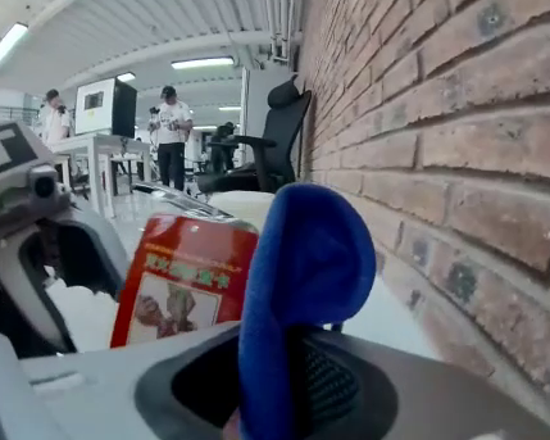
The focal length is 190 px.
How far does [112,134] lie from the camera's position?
1160 millimetres

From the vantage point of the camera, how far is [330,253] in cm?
10.6

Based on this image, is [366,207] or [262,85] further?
[262,85]

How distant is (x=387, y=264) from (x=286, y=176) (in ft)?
2.91

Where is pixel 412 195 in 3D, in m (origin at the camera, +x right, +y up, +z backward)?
(0.185, 0.034, -0.230)

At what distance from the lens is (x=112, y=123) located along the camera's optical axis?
114.4cm

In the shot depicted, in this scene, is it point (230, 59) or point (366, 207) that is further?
point (230, 59)

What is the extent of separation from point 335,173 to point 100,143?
1.49m

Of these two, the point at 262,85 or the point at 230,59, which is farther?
the point at 230,59

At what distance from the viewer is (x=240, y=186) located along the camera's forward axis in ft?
3.24

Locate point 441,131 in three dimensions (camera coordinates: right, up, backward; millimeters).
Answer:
(187, 101, -169)

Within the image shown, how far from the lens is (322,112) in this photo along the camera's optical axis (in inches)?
34.26

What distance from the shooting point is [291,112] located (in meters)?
1.16

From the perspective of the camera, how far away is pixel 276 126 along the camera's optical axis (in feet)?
4.18

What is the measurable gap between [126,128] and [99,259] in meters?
1.83

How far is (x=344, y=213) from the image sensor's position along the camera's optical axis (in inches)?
4.24

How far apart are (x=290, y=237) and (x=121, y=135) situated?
1.85m
